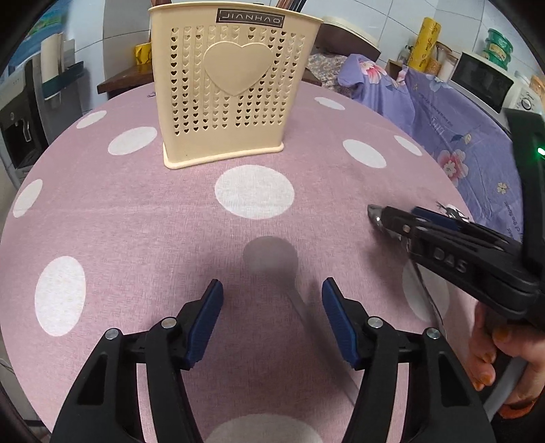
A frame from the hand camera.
The image puts the cream perforated utensil holder at 235,95 at a depth of 14.9 cm.
Of the spot at 383,113 and the spot at 226,179, the more distant from the viewpoint is the spot at 383,113.
Between the spot at 170,86 and the spot at 350,116, the one that lies farther from the camera is the spot at 350,116.
